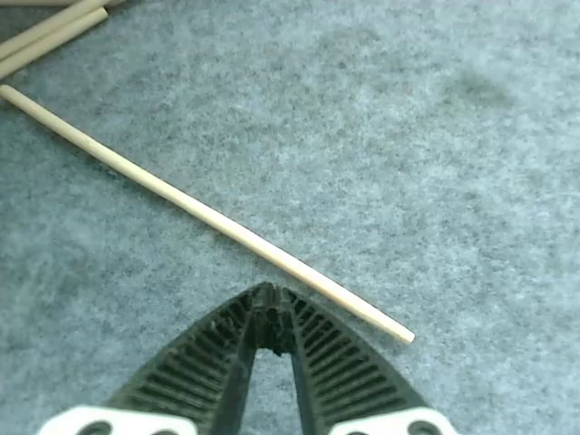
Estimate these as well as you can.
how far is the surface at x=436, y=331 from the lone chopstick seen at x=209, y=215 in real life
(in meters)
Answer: Roughly 0.092 meters in a straight line.
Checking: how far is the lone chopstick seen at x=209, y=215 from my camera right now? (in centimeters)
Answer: Maybe 15.5 centimeters.
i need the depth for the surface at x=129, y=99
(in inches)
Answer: Depth: 6.8 inches.
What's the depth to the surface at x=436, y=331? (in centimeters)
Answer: It's about 14.3 centimeters away.
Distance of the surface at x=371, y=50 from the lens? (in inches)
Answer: Roughly 6.8 inches from the viewpoint.
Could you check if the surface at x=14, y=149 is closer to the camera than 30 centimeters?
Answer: Yep.
